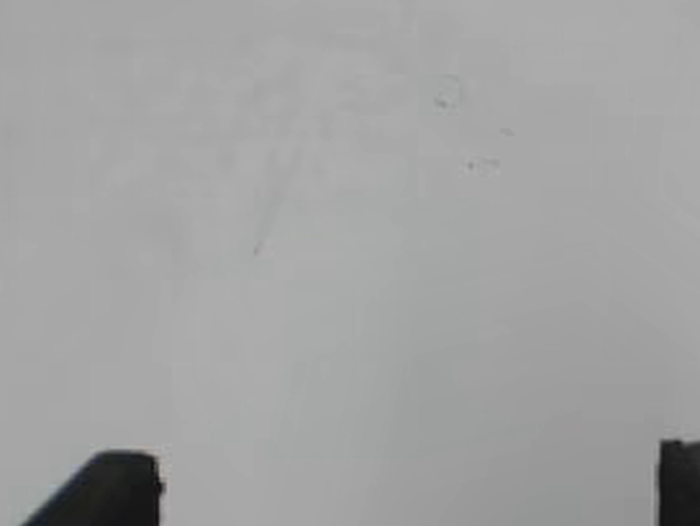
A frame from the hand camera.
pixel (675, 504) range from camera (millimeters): 109
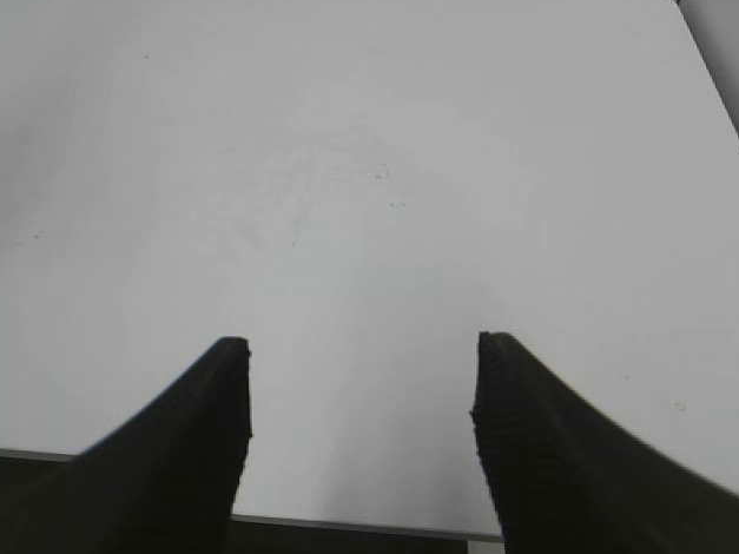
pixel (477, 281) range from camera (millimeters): 422
